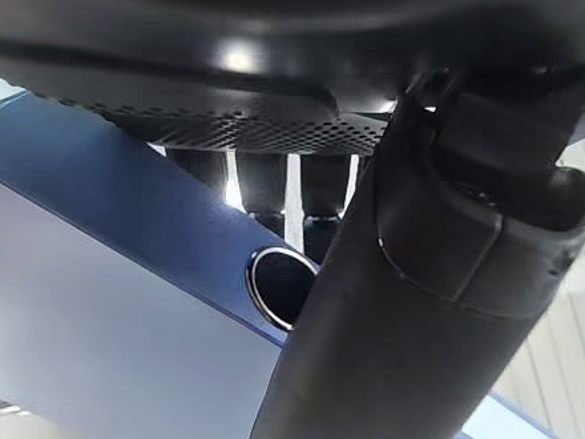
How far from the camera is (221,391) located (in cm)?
9.8

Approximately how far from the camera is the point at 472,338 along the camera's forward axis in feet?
0.150

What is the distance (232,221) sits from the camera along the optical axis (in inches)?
3.94

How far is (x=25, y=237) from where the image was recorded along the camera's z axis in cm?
8.8

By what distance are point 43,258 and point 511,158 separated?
9.2cm

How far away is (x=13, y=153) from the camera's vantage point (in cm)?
8.7

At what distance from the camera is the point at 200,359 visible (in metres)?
0.092

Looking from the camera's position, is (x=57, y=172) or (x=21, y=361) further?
(x=21, y=361)

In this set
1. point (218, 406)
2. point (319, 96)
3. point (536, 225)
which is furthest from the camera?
point (218, 406)

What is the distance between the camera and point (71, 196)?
8.3 cm

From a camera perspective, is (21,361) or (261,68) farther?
(21,361)

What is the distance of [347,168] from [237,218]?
1.66 inches

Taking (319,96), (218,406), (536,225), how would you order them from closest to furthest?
(536,225) → (319,96) → (218,406)

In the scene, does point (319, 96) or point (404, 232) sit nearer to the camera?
point (404, 232)

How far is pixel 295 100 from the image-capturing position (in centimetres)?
7.3

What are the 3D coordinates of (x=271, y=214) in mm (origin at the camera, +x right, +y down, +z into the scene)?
(-7, -1, 138)

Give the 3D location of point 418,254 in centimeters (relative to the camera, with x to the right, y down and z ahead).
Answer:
(1.4, 0.4, 4.4)

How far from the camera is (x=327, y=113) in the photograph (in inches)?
3.06

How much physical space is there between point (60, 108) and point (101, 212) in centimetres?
3.3

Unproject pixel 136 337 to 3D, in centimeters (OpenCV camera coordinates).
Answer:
(-3.6, 2.8, 9.4)

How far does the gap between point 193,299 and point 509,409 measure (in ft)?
0.389

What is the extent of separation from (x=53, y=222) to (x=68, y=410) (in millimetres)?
75
